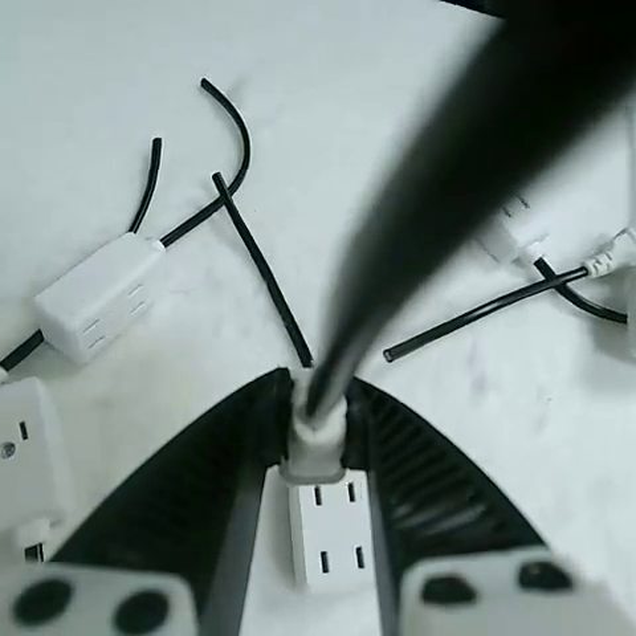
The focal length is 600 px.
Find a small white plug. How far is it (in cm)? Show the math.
Position in the image: (11, 444)
Edges: (0, 387), (29, 543)
Size in pixels = √((29 - 0)² + (543 - 387)²) = 159 px
True size ≈ 5.5 cm
Distance from the camera = focal length · true size / size in pixels = 600 · 5.5 / 159 = 20.8 cm
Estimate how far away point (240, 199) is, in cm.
29.1
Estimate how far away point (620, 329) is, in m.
0.284
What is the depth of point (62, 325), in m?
0.224
